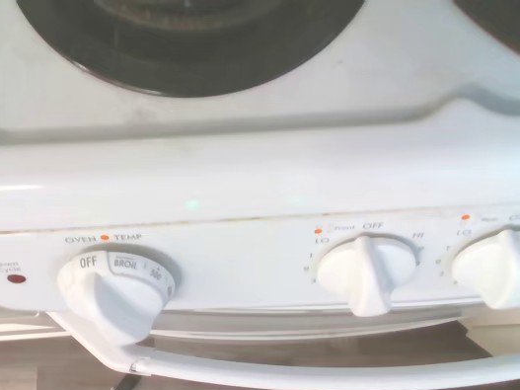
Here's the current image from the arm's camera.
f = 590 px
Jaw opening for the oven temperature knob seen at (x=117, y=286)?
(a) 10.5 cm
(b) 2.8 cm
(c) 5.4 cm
c
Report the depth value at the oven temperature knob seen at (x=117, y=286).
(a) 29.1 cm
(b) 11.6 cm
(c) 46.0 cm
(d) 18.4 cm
a
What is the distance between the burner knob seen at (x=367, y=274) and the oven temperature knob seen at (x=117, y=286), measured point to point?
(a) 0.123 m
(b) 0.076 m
a
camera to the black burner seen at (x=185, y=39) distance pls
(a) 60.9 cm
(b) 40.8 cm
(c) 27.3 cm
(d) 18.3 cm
c
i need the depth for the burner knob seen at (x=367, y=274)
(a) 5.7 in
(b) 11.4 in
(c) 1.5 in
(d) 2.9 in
b
